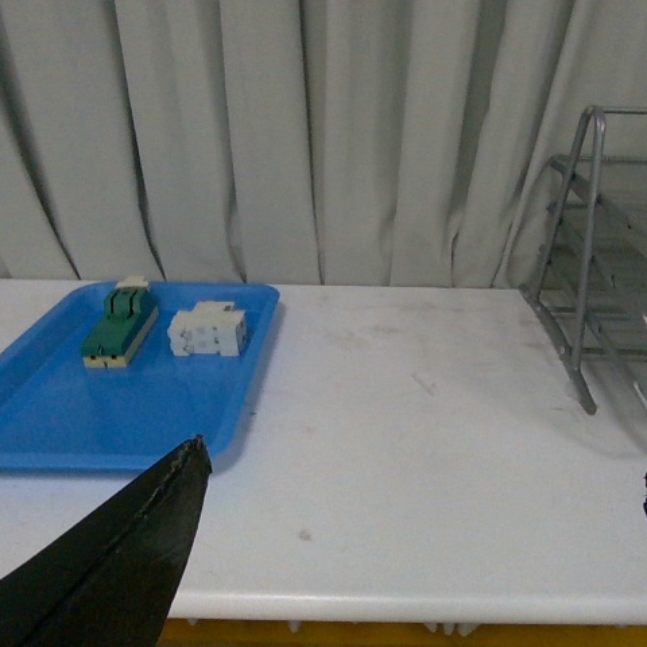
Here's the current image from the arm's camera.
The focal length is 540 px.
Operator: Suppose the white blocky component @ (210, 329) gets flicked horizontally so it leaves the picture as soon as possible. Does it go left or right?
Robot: Left
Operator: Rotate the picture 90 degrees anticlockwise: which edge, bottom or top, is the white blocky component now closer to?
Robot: Bottom
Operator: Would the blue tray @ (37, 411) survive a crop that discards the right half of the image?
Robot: Yes
